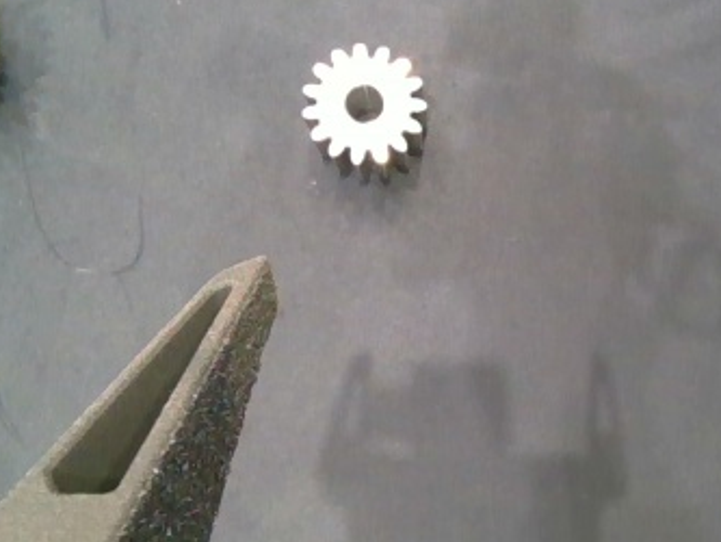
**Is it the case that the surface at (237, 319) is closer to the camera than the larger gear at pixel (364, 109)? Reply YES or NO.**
YES

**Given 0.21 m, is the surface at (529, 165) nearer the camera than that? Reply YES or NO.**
NO

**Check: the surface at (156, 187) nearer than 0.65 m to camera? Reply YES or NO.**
YES

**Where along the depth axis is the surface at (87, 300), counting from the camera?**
~0.328 m

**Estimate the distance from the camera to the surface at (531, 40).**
~0.321 m

